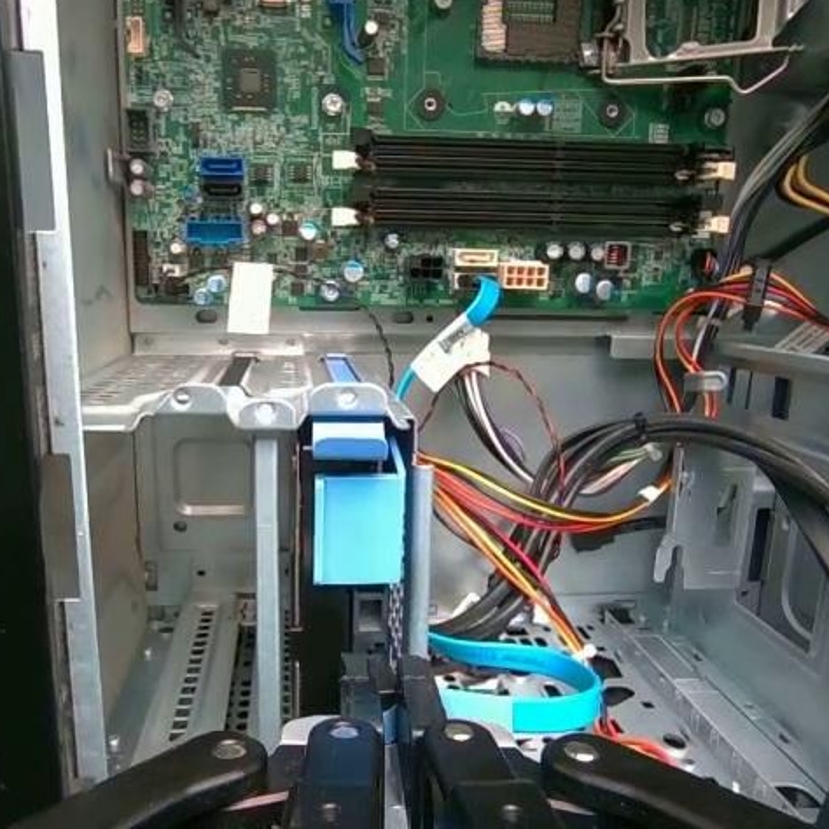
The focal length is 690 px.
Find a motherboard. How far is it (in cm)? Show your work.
Pixel: (385, 146)
Edges: (125, 151), (726, 151)
Apparent span = 726 - 125 = 601 px
True span ≈ 23.6 cm
Depth = focal length · true span / apparent span = 690 · 23.6 / 601 = 27.1 cm
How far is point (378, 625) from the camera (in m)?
0.169
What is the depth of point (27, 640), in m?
0.141
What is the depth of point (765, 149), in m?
0.291
